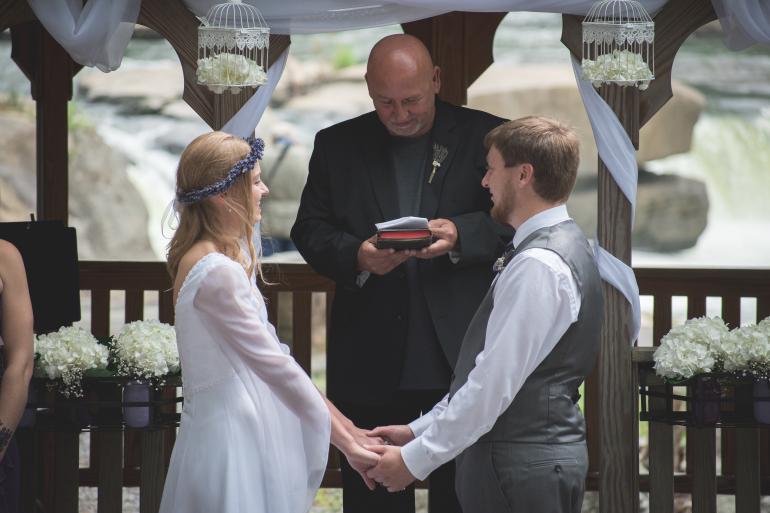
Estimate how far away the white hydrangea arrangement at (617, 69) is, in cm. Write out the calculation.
Endpoints: (581, 69), (652, 73)
Real size: about 29.1 cm
Size in pixels = sqrt((652 - 581)^2 + (73 - 69)^2) = 71 px
Focal length: about 2360 px
Distance from the camera = focal length * real size / size in pixels = 2360 * 29.1 / 71 = 967.3 cm
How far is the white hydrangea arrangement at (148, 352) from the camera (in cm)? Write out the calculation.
Endpoints: (110, 349), (178, 349)
Real size: about 27.7 cm
Size in pixels = 178 - 110 = 68 px
Distance from the camera = focal length * real size / size in pixels = 2360 * 27.7 / 68 = 961.4 cm
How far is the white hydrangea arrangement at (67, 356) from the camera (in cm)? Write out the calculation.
Endpoints: (34, 345), (83, 390)
Real size: about 27.2 cm
Size in pixels = sqrt((83 - 34)^2 + (390 - 345)^2) = 67 px
Distance from the camera = focal length * real size / size in pixels = 2360 * 27.2 / 67 = 958.1 cm
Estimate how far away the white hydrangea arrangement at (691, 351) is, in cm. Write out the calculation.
Endpoints: (654, 351), (721, 351)
Real size: about 27.5 cm
Size in pixels = 721 - 654 = 67 px
Distance from the camera = focal length * real size / size in pixels = 2360 * 27.5 / 67 = 968.7 cm
